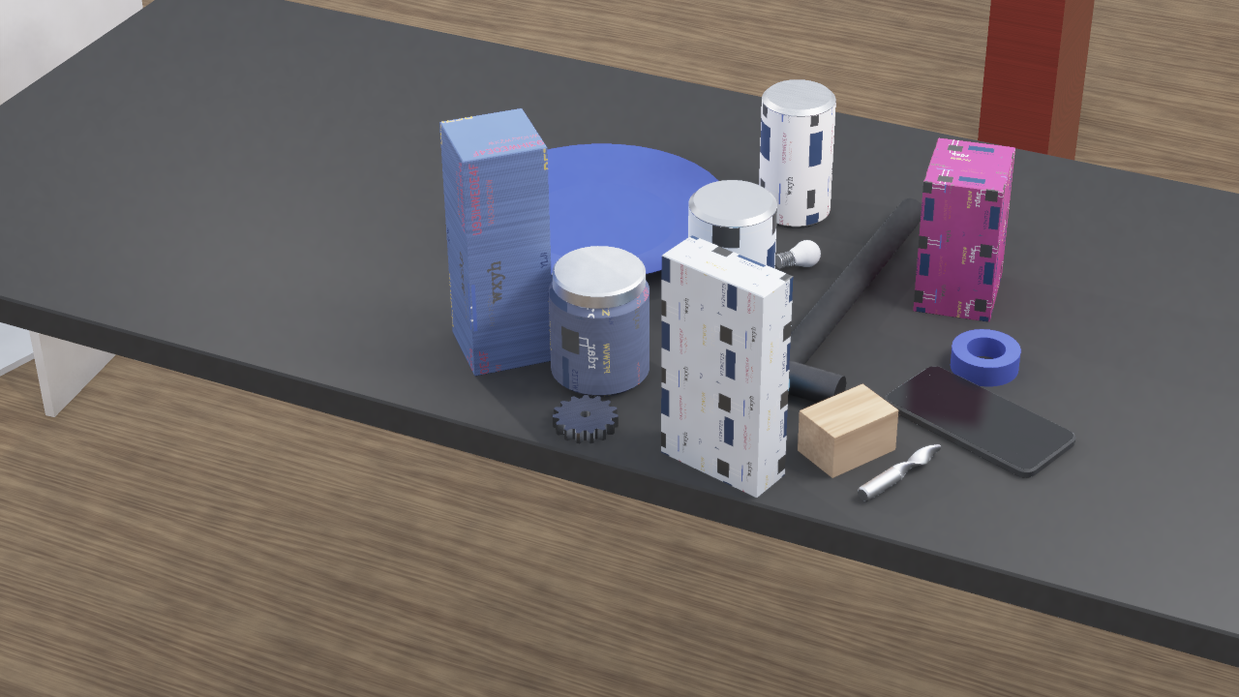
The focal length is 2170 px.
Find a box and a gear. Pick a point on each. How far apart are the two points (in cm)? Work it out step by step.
Box: at (963, 228), depth ≈ 181.0 cm
Gear: at (585, 419), depth ≈ 172.5 cm
Offset across the image ≈ 35.1 cm
Depth offset = 181.0 − 172.5 = 8.5 cm
Distance = √(offset across the image² + depth offset²) = √(35.1² + 8.5²) = 36.1 cm
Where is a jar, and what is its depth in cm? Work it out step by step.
Location: (599, 321)
Edge pixels: (599, 246), (599, 395)
Size in the image = 395 − 246 = 149 px
Actual size ≈ 12.1 cm
Distance = focal length × actual size / size in the image = 2170 × 12.1 / 149 = 176.2 cm
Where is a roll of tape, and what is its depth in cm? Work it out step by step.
Location: (987, 348)
Edge pixels: (952, 354), (1018, 360)
Size in the image = √((1018 − 952)² + (360 − 354)²) = 66 px
Actual size ≈ 5.4 cm
Distance = focal length × actual size / size in the image = 2170 × 5.4 / 66 = 177.5 cm
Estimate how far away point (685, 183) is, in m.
2.03
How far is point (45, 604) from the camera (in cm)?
259.5
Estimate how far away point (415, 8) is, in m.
3.95
